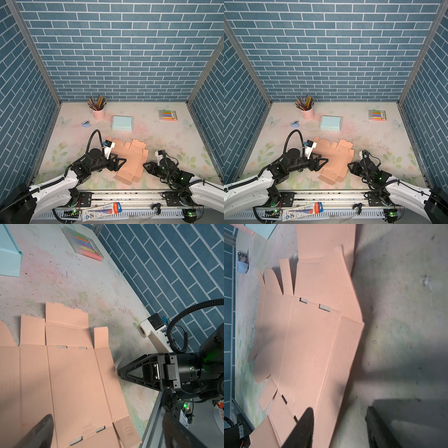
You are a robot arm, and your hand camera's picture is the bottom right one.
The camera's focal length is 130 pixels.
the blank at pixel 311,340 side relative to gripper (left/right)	left
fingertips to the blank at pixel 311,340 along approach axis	7.4cm
